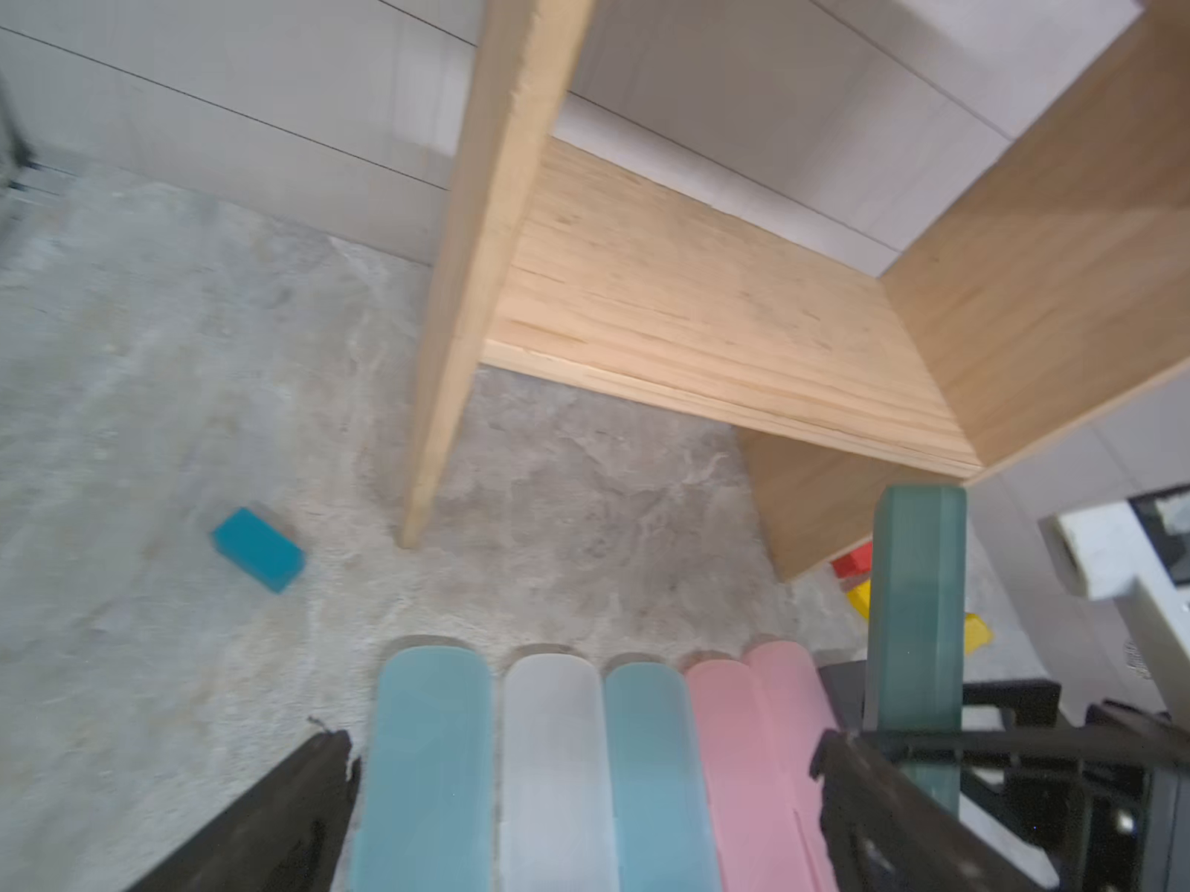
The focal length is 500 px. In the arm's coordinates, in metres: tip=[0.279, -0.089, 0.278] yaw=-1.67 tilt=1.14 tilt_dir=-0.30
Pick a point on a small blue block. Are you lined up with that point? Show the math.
Small blue block: pixel (251, 543)
Where the gripper would land if lowered straight down: (402, 822)
Offset right in the picture ≈ -0.124 m
Offset up in the picture ≈ 0.135 m
Picture right, in the arm's axes = (cos(yaw), sin(yaw)) = (cos(-1.67), sin(-1.67)) = (-0.099, -0.995)
Picture up, in the arm's axes = (-sin(yaw), cos(yaw)) = (0.995, -0.099)
Move = offset right · picture right + offset up · picture up = -0.124 · (-0.099, -0.995) + 0.135 · (0.995, -0.099) = (0.147, 0.110) m
Target = tip + move = (0.279, -0.089) + (0.147, 0.110) = (0.426, 0.021) m
Distance to move = √(0.147² + 0.110²) = 0.184 m
Lined up (within 0.02 m)? 0.184 ≥ 0.02, so no
